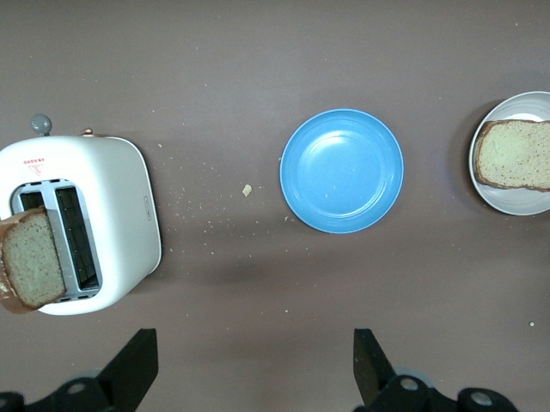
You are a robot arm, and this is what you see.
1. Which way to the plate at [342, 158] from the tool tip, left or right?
I'm going with right.
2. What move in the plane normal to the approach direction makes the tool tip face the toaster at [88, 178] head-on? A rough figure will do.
Just 211mm to the left and 79mm up.
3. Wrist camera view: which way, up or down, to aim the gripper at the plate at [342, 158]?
Go up.
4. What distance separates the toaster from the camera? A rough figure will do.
I'd estimate 387mm.
